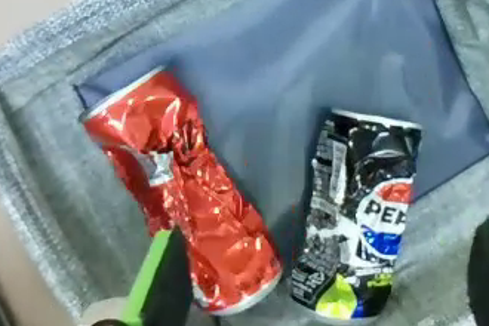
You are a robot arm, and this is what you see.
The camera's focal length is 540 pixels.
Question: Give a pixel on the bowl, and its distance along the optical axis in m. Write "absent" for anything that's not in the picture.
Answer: absent

Question: Can you see the red soda can?
Answer: Yes

Question: gripper aperture needed for the dark crushed can in m? Just the number. Write "absent" for anything that's not in the picture.
Answer: 0.053

